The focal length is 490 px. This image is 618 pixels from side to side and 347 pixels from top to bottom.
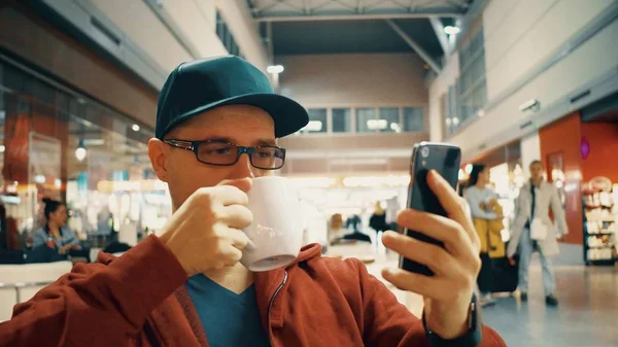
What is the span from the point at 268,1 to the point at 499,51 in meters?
6.88

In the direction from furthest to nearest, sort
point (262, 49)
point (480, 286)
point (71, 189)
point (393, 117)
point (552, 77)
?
1. point (393, 117)
2. point (262, 49)
3. point (552, 77)
4. point (71, 189)
5. point (480, 286)

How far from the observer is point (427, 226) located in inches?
28.6

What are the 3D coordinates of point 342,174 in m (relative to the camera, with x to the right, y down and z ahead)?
(1.48, 0.05, 21.72)

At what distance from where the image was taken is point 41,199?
7348 millimetres

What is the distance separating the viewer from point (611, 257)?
9234mm

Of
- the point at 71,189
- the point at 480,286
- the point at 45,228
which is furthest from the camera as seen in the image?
the point at 71,189

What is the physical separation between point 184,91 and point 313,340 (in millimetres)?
682

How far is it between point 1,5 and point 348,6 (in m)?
11.8

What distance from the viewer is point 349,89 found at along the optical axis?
22016 millimetres

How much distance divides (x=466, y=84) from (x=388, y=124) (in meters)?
5.73

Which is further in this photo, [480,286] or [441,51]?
[441,51]

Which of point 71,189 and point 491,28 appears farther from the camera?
point 491,28

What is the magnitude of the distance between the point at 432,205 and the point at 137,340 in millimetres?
708

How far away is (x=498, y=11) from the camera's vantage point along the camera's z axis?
12961mm

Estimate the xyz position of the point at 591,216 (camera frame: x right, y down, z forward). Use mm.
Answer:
(5423, 830, 9438)

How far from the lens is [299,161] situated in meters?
22.4

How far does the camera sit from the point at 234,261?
0.87 meters

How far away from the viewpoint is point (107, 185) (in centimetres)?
873

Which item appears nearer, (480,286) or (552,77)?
(480,286)

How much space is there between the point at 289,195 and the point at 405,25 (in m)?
19.1

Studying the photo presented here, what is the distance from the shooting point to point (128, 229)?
8.55m

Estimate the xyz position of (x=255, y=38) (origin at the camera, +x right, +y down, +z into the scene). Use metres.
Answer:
(-1.83, -4.66, 16.98)
